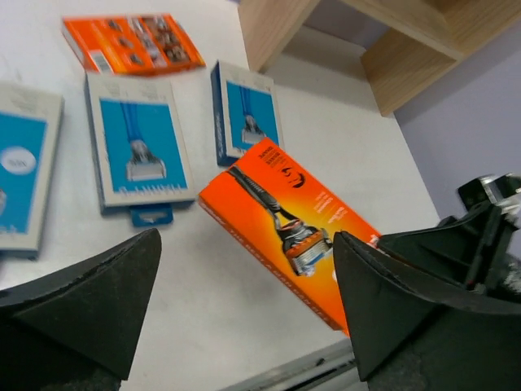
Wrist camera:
Left/right offset of the orange pack located at column 266, row 199 with respect to the end effector in centimetres? Answer: Right 1.0 centimetres
how far till the fingertips are even with the orange pack located at column 266, row 199
I need it in centimetres. Answer: 10.3 centimetres
